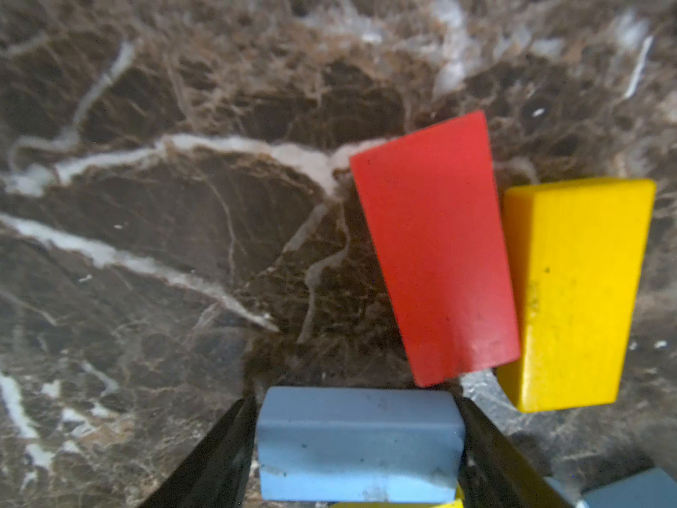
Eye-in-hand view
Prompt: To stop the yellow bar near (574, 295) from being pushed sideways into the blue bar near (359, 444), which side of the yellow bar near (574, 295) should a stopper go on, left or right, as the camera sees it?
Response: Left.

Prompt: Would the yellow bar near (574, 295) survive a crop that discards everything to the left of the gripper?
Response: Yes.

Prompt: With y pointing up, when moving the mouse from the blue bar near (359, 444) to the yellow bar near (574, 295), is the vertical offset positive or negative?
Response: Positive.

